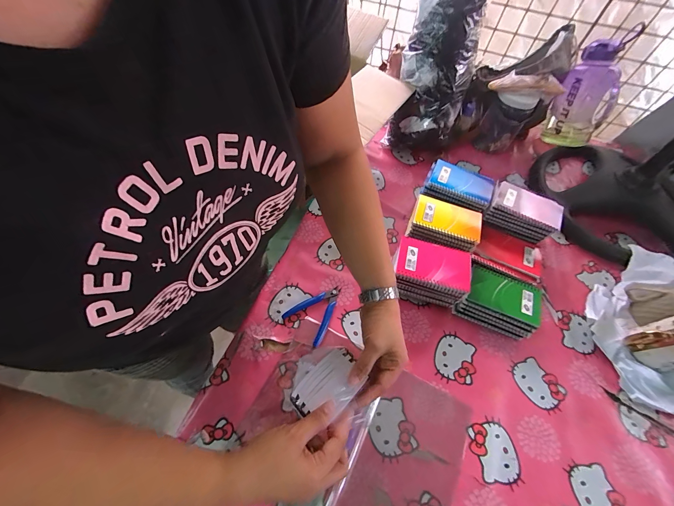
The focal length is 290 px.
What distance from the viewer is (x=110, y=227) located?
0.172 metres

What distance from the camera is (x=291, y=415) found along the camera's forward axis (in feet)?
1.499

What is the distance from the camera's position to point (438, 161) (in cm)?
66.1

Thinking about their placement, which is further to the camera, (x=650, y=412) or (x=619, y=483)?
(x=650, y=412)

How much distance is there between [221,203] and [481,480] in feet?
1.713

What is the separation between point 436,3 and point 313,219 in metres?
0.551

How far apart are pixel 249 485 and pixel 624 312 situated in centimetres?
73.3

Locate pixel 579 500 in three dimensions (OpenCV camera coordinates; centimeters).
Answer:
(35.7, 36.4, 42.5)

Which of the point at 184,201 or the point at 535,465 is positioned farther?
the point at 535,465

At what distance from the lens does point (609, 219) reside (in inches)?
28.91

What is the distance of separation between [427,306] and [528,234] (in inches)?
10.74

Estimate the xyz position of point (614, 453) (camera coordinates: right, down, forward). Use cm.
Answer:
(44.1, 31.8, 45.9)

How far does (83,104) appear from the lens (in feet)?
0.480

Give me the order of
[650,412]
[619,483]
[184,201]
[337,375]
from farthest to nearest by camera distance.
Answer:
[650,412]
[619,483]
[337,375]
[184,201]

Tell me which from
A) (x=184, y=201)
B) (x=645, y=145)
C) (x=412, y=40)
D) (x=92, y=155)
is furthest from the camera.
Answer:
(x=645, y=145)

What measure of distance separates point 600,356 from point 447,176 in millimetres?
448

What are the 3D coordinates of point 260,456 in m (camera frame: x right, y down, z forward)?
(-0.074, 0.197, 0.279)

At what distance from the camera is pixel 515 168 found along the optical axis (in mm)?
809

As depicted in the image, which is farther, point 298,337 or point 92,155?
point 298,337

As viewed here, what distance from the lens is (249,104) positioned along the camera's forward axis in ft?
0.670

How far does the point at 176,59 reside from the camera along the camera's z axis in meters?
0.166

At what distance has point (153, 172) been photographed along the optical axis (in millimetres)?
187

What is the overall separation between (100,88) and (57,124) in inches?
1.10
